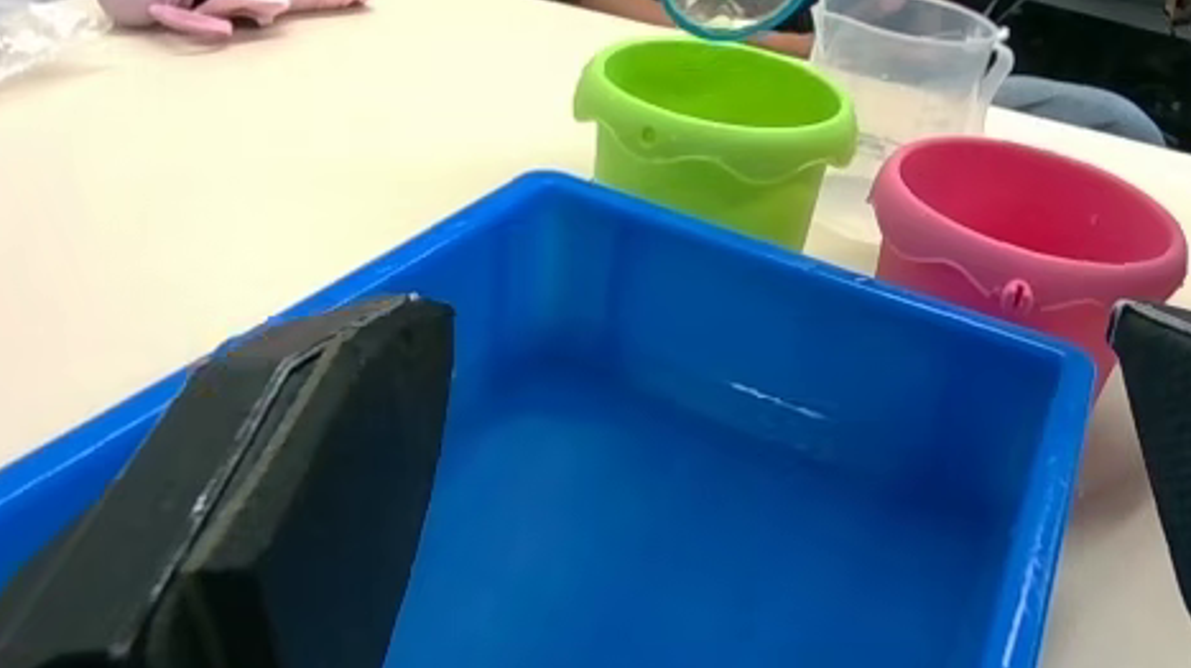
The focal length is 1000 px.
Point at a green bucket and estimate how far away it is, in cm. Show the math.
Position in the image: (720, 133)
Opposite edges: (582, 81), (825, 165)
Apparent span = sqrt((825 - 582)^2 + (165 - 81)^2) = 257 px
True span: about 9.9 cm
Depth = focal length * true span / apparent span = 1000 * 9.9 / 257 = 38.5 cm
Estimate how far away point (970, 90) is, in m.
0.443
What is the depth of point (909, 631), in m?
0.279
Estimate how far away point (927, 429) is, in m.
0.312
